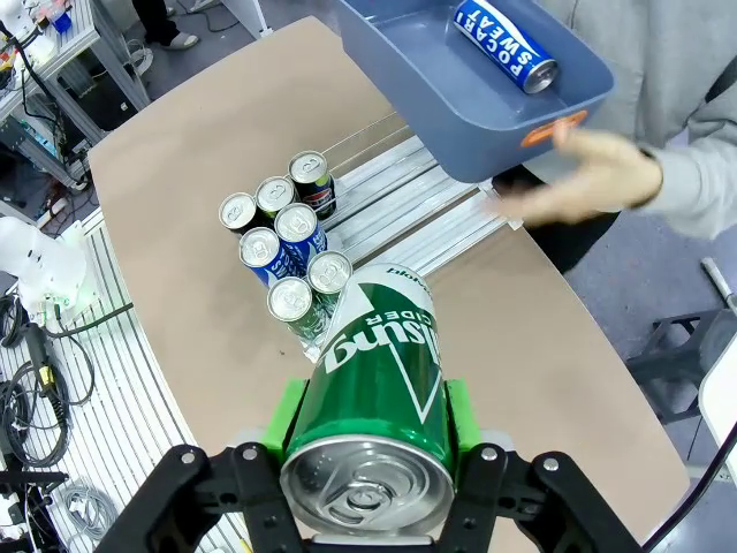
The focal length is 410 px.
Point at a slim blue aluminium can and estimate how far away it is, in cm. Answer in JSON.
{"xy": [265, 256], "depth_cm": 47.3}
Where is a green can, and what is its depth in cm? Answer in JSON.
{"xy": [366, 469], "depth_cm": 9.6}
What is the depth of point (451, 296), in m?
0.59
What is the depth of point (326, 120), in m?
0.69
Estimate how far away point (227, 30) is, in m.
2.01
